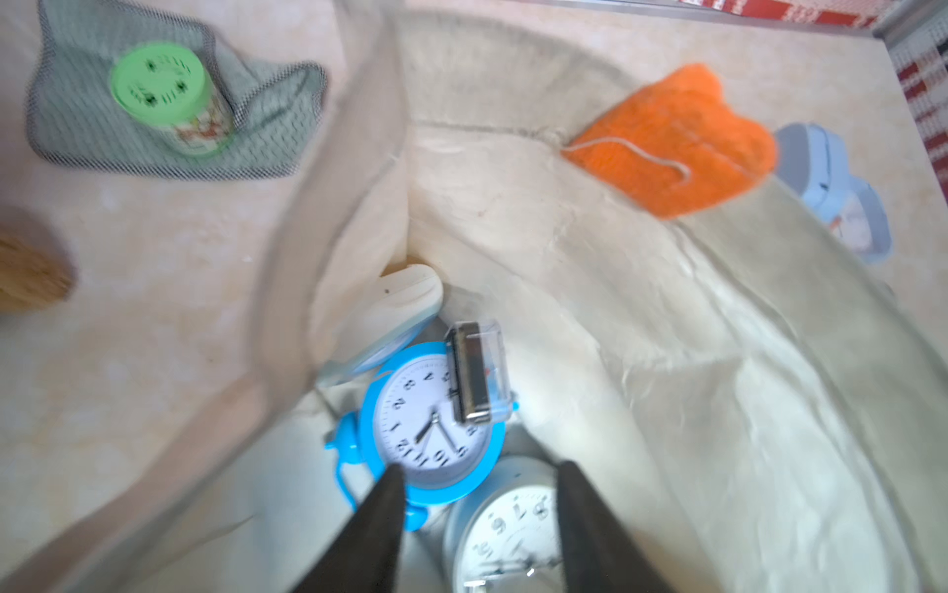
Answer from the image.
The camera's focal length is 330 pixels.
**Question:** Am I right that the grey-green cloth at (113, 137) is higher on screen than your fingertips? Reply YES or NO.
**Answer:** YES.

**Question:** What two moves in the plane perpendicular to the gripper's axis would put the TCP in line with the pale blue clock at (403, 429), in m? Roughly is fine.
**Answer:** Aligning the claw with the pale blue clock at (403, 429) in the gripper frame takes 0.06 metres left and 0.11 metres down.

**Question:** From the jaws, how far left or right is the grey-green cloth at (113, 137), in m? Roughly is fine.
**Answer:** The sideways correction needed to align the end effector with the grey-green cloth at (113, 137) is 0.33 metres left.

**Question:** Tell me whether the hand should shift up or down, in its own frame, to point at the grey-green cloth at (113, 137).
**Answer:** To aim directly at the grey-green cloth at (113, 137), the end effector must shift, in its own frame, up.

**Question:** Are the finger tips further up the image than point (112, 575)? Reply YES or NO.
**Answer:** YES.

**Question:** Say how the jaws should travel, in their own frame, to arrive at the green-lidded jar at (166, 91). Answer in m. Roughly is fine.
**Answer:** In the gripper's frame, the offset from the fingertips to the green-lidded jar at (166, 91) is 0.25 metres left, 0.10 metres up and 0.25 metres forward.

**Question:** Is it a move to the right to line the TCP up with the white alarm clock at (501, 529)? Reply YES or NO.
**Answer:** YES.

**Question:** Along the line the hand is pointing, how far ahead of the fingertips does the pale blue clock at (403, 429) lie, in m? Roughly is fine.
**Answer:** Ignoring sideways offset, the pale blue clock at (403, 429) is ahead of the fingertips along the gripper's axis by 0.12 metres.

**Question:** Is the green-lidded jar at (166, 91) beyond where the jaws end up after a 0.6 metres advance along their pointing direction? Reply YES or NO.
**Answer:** NO.

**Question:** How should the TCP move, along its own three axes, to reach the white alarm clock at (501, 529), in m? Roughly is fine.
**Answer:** Using the gripper's own axes, the move from the fingertips to the white alarm clock at (501, 529) is 0.02 metres right, 0.15 metres down and 0.07 metres forward.

